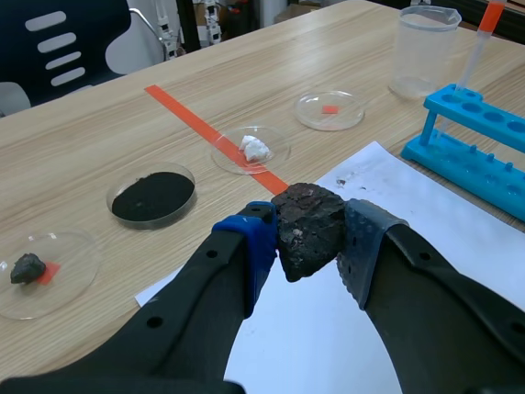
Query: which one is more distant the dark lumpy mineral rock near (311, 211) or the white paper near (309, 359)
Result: the white paper
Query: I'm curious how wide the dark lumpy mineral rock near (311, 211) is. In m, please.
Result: approximately 0.025m
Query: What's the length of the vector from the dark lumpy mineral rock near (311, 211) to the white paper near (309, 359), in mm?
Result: approximately 159mm
